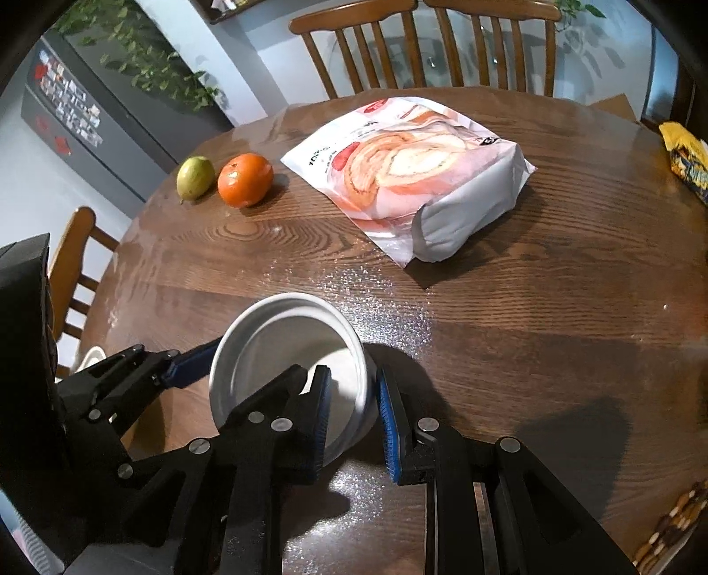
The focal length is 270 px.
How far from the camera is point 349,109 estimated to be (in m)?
0.300

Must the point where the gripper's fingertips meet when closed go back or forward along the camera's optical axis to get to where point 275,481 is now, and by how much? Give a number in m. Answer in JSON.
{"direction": "back", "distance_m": 0.072}

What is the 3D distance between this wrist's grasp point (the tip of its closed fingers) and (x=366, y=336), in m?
0.049

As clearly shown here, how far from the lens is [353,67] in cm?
69.1

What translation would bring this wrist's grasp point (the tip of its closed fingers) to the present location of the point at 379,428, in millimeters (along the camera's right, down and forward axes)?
(15, 38, 20)

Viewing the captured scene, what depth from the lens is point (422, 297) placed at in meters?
0.173

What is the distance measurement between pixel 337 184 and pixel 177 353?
16.1 cm

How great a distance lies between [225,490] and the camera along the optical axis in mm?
61

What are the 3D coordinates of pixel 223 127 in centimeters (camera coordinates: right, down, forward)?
(-65.9, -90.6, 107.7)

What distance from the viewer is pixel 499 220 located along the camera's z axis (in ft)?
0.573

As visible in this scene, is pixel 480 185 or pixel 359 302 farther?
pixel 359 302

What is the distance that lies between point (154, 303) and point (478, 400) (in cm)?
35.1

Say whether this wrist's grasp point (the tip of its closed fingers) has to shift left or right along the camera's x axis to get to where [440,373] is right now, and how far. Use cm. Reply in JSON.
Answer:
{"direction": "right", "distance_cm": 5.1}

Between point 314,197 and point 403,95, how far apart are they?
0.669 ft

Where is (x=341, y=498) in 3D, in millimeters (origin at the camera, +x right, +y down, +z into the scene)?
(-6, 121, 138)

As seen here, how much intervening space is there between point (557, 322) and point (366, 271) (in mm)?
137

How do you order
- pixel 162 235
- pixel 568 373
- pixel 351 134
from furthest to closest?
1. pixel 162 235
2. pixel 351 134
3. pixel 568 373

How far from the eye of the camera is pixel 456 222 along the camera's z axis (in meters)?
0.141

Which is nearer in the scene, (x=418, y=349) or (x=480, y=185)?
(x=480, y=185)

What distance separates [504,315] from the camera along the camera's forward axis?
5.92 inches

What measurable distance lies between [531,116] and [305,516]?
432 mm

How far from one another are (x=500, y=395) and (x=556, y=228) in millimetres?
131

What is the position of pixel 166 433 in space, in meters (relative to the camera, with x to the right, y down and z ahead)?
(-0.178, 0.126, 0.197)

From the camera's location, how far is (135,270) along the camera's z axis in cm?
33.4

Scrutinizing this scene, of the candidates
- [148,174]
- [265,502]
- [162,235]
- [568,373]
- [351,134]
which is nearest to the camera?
[265,502]

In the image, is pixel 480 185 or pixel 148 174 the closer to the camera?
pixel 480 185

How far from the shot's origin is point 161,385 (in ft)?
0.390
